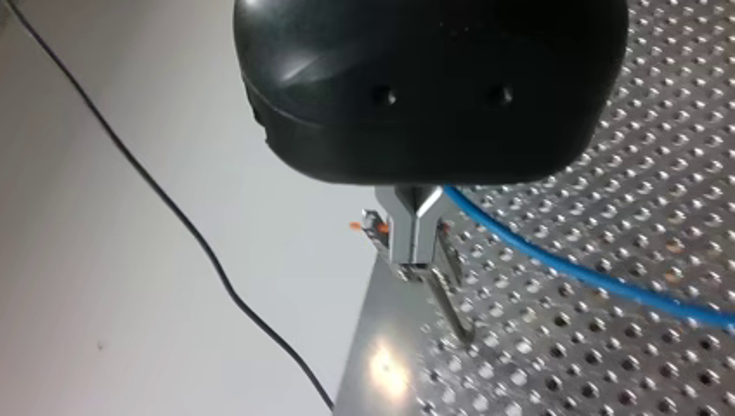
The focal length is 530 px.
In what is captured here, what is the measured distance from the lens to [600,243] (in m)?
0.34

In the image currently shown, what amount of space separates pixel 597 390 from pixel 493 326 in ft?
0.23

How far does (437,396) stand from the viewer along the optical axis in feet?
1.08

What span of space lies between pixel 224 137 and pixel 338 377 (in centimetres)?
28.0

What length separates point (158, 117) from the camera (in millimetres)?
570

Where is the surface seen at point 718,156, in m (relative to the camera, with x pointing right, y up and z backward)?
(0.226, 0.044, -0.346)

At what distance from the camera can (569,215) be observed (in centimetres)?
35.8

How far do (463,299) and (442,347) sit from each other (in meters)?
0.04

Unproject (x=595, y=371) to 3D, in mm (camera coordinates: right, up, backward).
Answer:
(131, -87, -311)

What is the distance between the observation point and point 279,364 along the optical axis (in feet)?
1.31

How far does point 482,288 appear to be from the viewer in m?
0.35

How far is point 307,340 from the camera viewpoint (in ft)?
1.30

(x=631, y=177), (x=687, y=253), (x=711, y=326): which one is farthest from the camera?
(x=631, y=177)

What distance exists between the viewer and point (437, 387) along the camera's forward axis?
333 millimetres

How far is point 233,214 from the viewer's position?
1.575 ft

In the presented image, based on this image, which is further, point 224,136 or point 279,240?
point 224,136

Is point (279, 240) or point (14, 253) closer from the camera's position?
point (279, 240)

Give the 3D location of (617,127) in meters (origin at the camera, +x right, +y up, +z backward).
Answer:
(0.174, 0.069, -0.377)

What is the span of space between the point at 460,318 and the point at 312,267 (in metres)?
0.13

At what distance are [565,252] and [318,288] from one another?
0.611ft

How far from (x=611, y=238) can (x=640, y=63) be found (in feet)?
0.48

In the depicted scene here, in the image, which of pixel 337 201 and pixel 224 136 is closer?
pixel 337 201

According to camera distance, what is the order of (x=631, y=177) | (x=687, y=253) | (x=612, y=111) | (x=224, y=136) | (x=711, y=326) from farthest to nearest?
1. (x=224, y=136)
2. (x=612, y=111)
3. (x=631, y=177)
4. (x=687, y=253)
5. (x=711, y=326)
